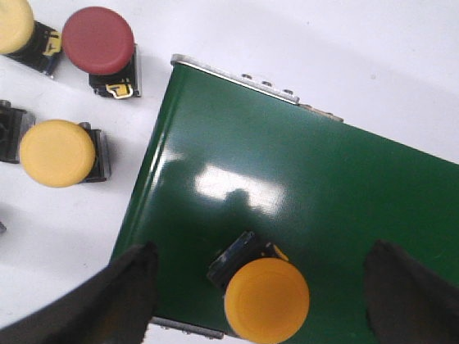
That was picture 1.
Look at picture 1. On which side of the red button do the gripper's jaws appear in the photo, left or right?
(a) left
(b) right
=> (b) right
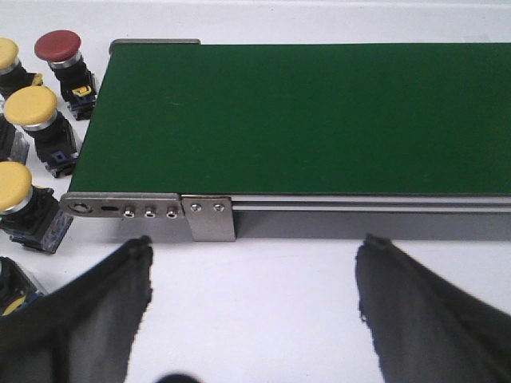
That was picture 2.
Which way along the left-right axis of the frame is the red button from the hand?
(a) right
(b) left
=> (b) left
